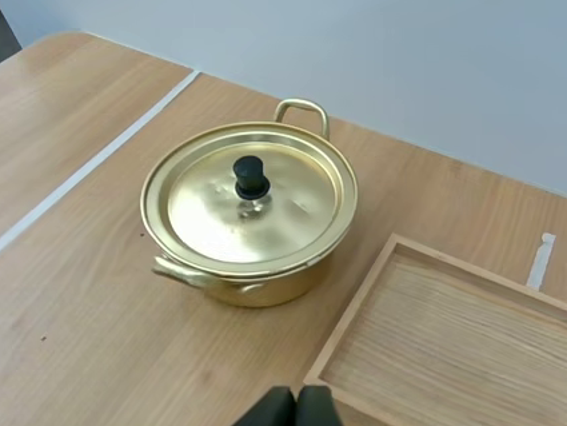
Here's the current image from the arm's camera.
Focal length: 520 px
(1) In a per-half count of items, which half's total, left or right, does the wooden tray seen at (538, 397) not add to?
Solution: Left.
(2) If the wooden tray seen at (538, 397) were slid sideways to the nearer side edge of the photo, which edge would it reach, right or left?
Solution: Right.
